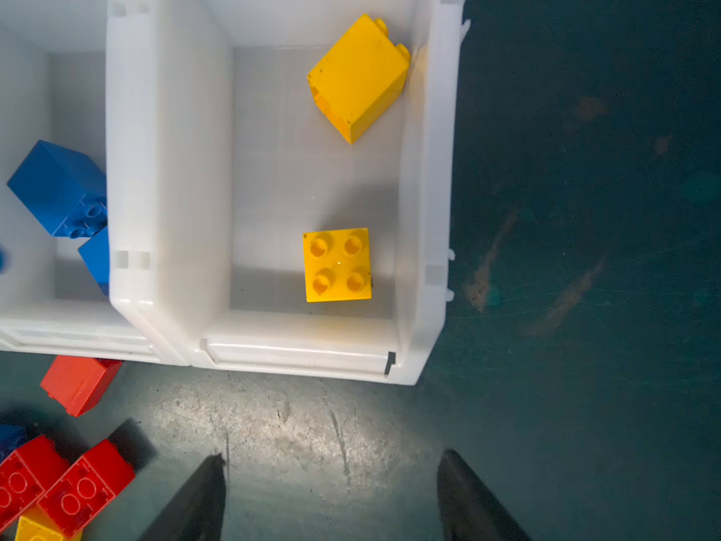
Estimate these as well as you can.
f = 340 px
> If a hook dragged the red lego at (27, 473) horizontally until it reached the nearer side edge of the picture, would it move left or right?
left
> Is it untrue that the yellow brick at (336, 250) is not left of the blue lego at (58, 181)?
no
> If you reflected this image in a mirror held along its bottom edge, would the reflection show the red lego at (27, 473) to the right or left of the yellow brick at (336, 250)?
left
